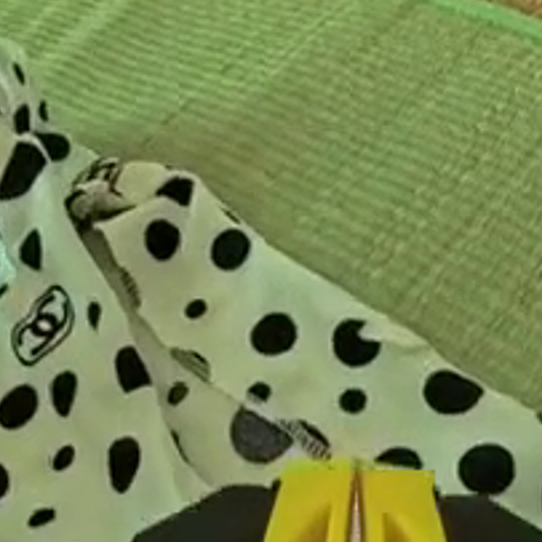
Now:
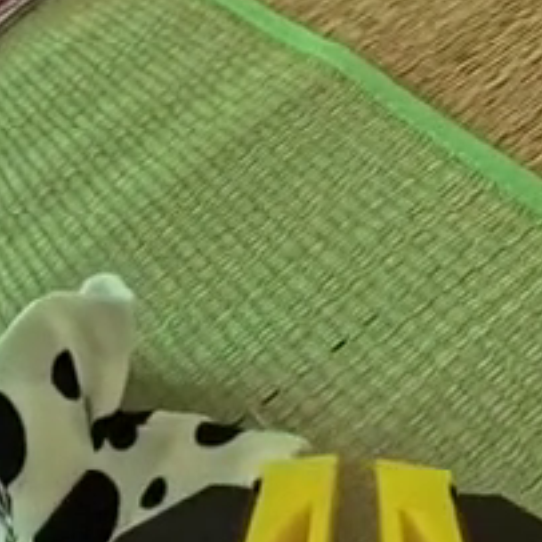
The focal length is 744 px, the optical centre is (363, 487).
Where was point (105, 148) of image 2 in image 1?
[51, 30]
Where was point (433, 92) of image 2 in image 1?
out of view
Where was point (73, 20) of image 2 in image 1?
out of view
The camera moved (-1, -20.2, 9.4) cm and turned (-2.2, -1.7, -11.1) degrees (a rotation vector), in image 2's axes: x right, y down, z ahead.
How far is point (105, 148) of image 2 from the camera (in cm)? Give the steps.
Same point in image 1: (51, 30)
Lens distortion: too large to triangulate
Depth ≈ 33.7 cm
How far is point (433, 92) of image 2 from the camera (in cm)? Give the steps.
Same point in image 1: out of view, so can't triangulate
Depth ≈ 31.4 cm
